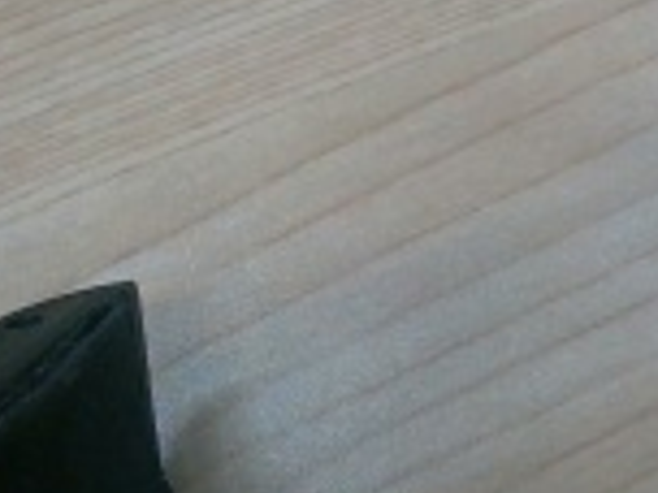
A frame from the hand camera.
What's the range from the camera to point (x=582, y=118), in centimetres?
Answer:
~13.5 cm
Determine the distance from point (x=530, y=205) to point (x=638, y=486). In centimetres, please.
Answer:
~4.2 cm
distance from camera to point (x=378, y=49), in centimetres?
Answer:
~14.5 cm
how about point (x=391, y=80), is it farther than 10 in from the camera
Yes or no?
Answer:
No
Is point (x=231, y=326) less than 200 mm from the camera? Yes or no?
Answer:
Yes
